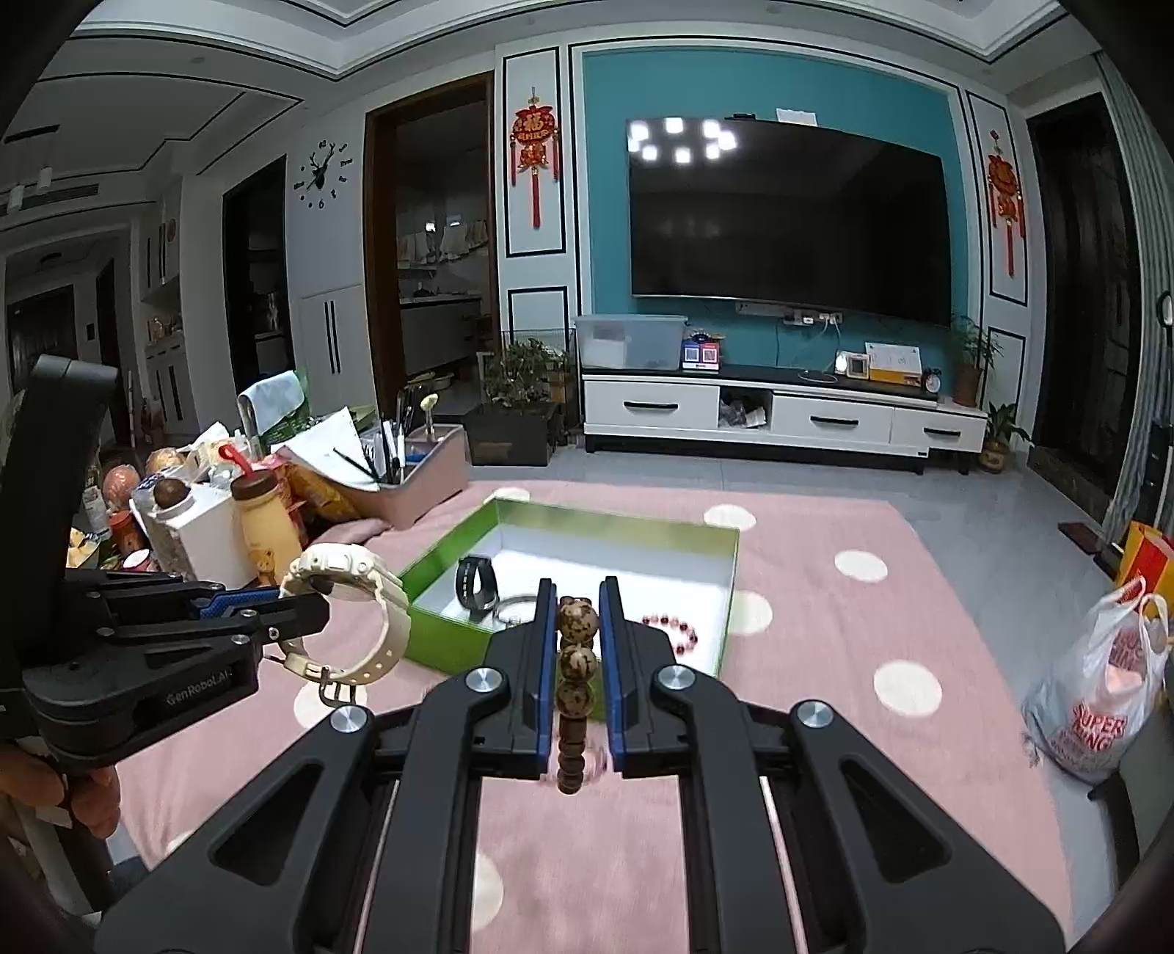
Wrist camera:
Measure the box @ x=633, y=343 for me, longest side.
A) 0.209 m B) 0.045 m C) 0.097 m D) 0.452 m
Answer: D
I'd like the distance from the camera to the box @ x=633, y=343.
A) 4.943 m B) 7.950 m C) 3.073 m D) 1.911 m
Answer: D
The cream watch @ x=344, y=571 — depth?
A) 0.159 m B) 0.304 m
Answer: A
